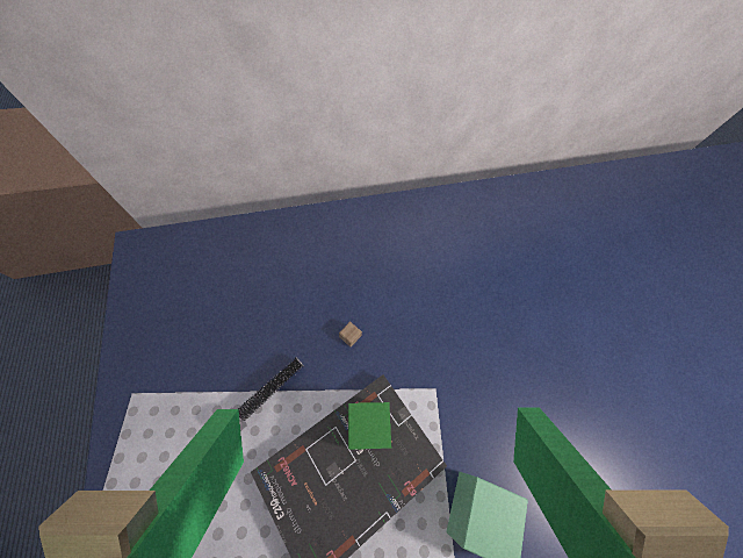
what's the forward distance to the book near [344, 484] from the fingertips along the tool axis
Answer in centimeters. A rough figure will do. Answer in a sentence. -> Depth-wise, along the approach, the book near [344, 484] lies in front of the fingers by 22cm.
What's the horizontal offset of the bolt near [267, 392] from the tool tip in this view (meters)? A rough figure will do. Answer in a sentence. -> The side-to-side move that centers the gripper on the bolt near [267, 392] is 0.14m to the left.
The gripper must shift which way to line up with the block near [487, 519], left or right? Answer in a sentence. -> For alignment with the block near [487, 519], the direction of travel is right.
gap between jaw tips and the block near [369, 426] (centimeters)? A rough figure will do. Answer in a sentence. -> The block near [369, 426] lies roughly 27cm from the fingertips.
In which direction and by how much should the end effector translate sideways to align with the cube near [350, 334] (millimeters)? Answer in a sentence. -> The left/right displacement of the cube near [350, 334] relative to the tool tip is 37mm to the left.
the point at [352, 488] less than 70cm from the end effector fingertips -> Yep.
